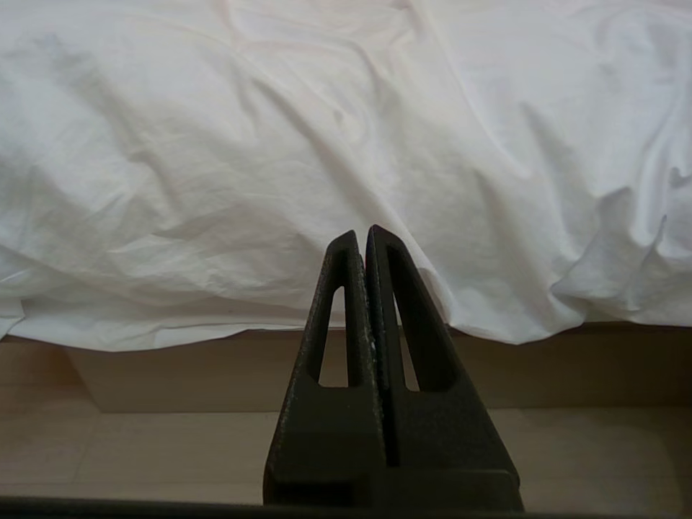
Give the depth of point (22, 110) relative to the camera. Use millimeters. Digits only.
412
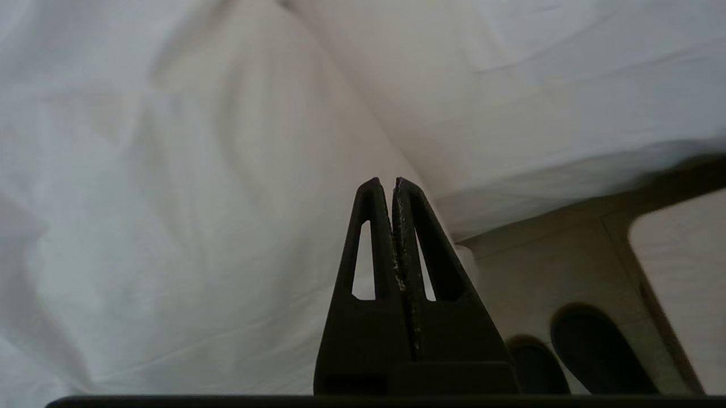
Give the depth of point (429, 234) relative to the camera. Use millimeters. Digits only.
106
